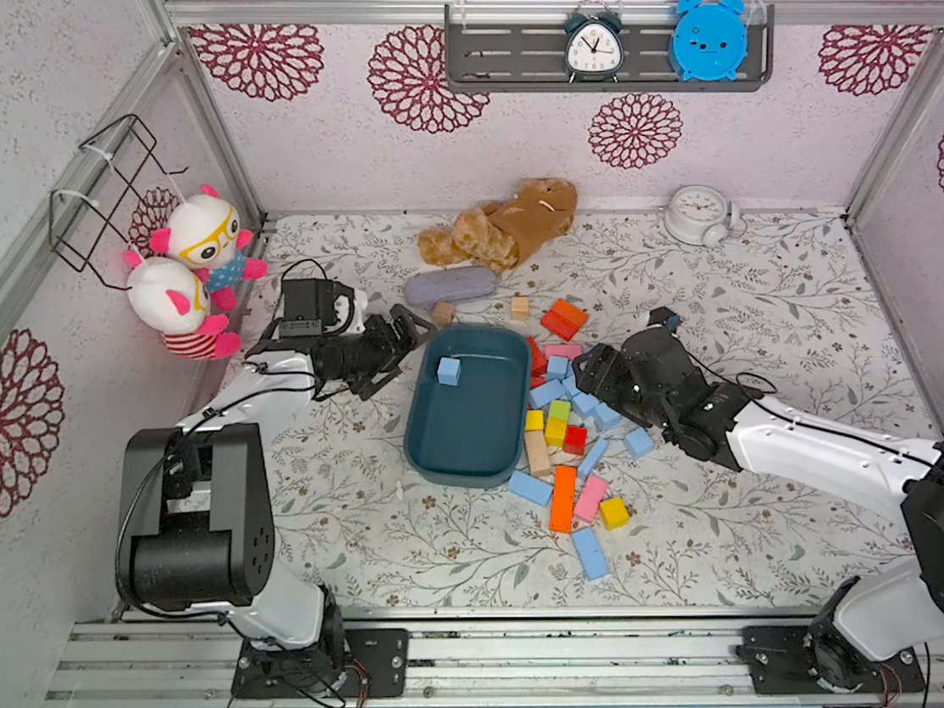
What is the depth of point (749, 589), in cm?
81.1
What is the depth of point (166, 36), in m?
0.96
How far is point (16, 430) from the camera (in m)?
0.70
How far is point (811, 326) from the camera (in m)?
1.07
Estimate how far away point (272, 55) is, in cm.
102.3
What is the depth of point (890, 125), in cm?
111.9
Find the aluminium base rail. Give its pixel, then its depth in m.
(97, 663), 0.768 m
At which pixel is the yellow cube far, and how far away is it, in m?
(615, 515), 0.856 m
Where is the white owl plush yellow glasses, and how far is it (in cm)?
(205, 232), 95.4 cm
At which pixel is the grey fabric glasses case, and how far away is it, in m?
(425, 286), 1.086 m
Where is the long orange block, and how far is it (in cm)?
(565, 493), 88.0 cm
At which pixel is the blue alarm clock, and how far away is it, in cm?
(709, 38), 91.6 cm
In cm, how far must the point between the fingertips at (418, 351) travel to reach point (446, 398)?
10.6
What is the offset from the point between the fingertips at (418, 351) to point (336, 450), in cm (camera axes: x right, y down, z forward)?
-12.3, 14.8, 0.9
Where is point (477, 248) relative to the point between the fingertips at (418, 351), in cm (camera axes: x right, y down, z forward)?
7.9, -15.4, 9.7
